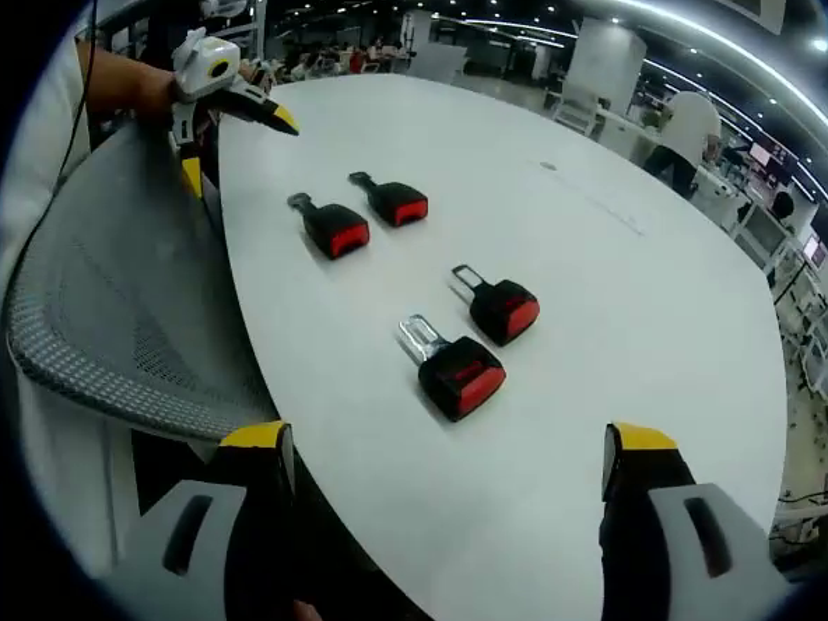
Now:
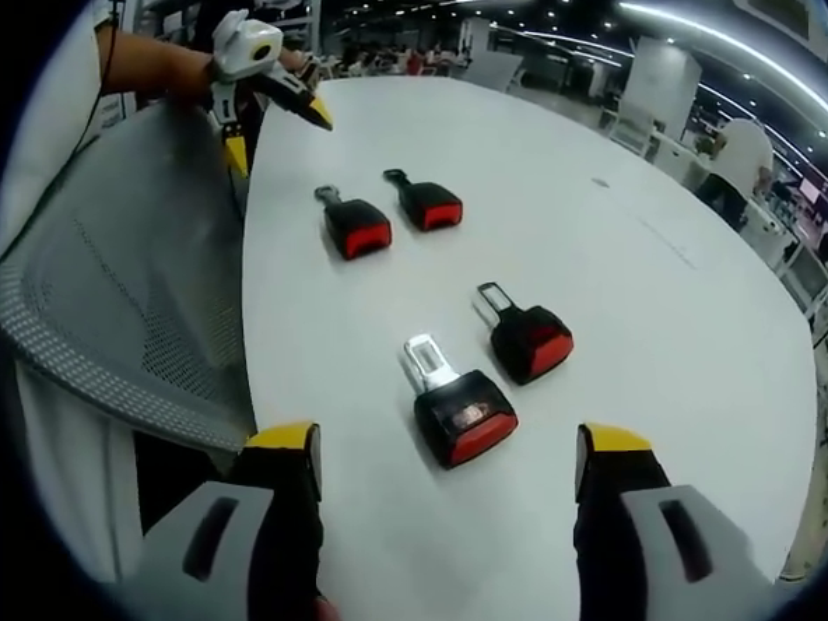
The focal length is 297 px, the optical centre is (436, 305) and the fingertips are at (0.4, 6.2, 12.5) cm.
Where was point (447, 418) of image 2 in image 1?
[450, 378]
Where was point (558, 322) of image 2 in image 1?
[524, 291]
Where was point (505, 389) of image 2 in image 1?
[491, 350]
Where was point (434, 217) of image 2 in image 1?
[403, 213]
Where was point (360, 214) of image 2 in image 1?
[338, 217]
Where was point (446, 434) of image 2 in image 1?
[452, 391]
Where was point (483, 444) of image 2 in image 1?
[481, 396]
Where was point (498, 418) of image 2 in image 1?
[491, 373]
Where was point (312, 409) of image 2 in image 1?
[323, 387]
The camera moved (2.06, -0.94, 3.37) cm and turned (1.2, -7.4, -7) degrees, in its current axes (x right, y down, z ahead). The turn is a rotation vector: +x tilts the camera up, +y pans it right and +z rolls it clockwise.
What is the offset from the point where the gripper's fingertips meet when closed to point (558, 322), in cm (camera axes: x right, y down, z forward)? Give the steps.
Match in image 1: (524, 291)
Lens distortion: too large to triangulate
Depth by eye ≈ 21.3 cm
Right of the camera ≈ 9.4 cm
Down from the camera ≈ 1.3 cm
Offset = (right, down, depth) - fingertips = (9.4, 1.3, 21.3) - (0.4, 6.2, 12.5) = (9.0, -4.9, 8.8) cm
Between the fingers? no
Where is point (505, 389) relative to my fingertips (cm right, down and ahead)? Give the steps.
Match in image 1: (491, 350)
Lens distortion: too large to triangulate
Depth by eye ≈ 20.6 cm
Right of the camera ≈ 5.1 cm
Down from the camera ≈ 6.1 cm
Offset = (right, down, depth) - fingertips = (5.1, 6.1, 20.6) - (0.4, 6.2, 12.5) = (4.7, -0.1, 8.1) cm
Between the fingers? no
